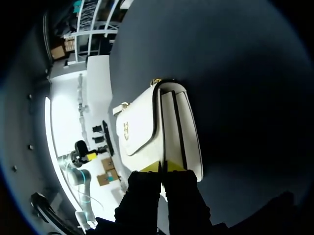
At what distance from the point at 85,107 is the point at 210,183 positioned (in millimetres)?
2311

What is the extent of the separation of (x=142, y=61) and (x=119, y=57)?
0.229m

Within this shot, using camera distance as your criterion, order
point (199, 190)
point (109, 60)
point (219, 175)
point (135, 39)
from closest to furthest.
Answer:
1. point (219, 175)
2. point (199, 190)
3. point (135, 39)
4. point (109, 60)

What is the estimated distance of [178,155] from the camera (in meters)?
0.122

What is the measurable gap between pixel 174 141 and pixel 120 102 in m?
0.329

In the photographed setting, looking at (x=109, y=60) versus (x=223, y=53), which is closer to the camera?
(x=223, y=53)

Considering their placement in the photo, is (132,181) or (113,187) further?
(113,187)

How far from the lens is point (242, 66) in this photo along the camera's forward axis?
0.063 m

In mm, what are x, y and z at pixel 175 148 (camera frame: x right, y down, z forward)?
(17, 33, 123)

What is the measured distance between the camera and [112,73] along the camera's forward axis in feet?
1.473

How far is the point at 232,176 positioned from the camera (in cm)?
8.8

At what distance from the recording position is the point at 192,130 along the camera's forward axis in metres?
0.126

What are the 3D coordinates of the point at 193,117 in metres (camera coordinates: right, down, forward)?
(0.038, -0.006, 0.126)

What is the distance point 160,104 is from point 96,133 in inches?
88.78

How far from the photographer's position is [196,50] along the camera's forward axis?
0.318ft

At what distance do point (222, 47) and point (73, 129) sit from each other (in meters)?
2.969

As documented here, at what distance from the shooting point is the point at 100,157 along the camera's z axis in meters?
2.198

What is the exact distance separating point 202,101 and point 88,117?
233.3 cm

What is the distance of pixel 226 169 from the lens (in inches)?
3.75

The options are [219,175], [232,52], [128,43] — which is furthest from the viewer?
[128,43]

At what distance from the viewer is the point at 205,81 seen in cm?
10.1

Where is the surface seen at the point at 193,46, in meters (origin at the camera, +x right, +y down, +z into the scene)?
(0.038, -0.092, 0.099)

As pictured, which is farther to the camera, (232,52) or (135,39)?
(135,39)
